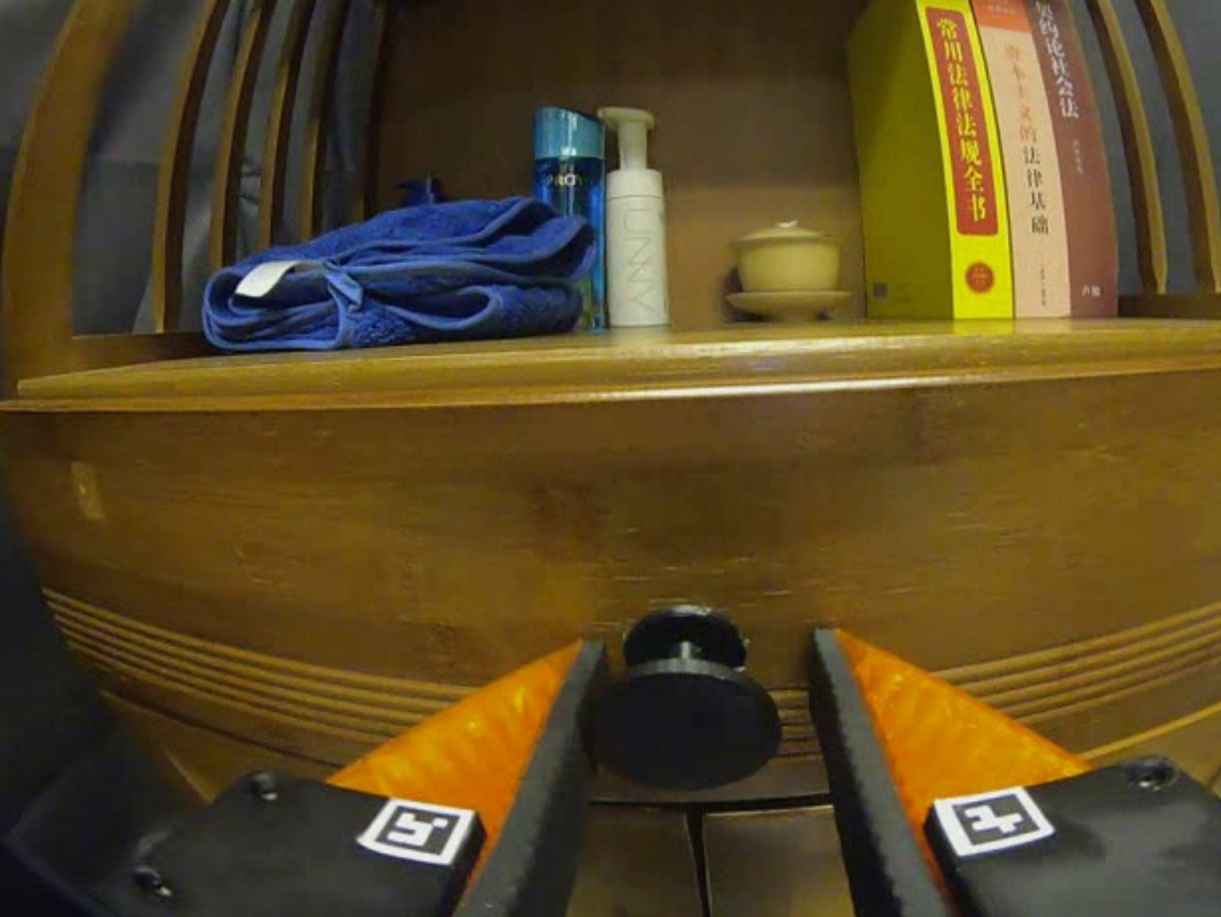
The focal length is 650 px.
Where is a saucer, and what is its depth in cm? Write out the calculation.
Position in the image: (776, 305)
Endpoints: (736, 306), (840, 303)
Apparent size = sqrt((840 - 736)^2 + (306 - 303)^2) = 104 px
Real size: about 7.2 cm
Depth = focal length * real size / apparent size = 650 * 7.2 / 104 = 45.0 cm
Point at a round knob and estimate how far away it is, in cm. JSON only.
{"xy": [679, 717], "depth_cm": 12.3}
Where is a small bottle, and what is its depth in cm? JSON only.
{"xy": [563, 130], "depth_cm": 42.1}
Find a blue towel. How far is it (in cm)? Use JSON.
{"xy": [448, 269], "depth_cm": 25.6}
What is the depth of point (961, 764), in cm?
8.6
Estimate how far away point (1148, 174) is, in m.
0.31
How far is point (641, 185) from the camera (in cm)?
45.4
